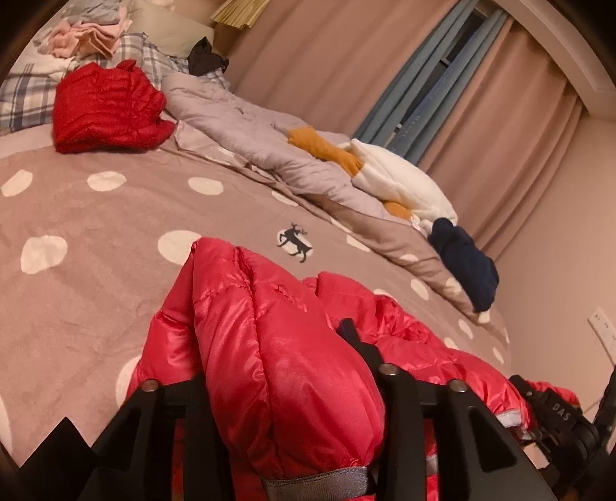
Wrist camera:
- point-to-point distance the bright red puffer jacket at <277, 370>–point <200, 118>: 716 mm
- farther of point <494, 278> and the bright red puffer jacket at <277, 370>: Point <494, 278>
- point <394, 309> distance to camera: 217 mm
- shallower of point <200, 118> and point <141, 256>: Point <141, 256>
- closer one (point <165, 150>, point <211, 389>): Point <211, 389>
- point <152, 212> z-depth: 251 mm
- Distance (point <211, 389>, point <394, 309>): 187 mm
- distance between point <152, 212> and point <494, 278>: 864 mm
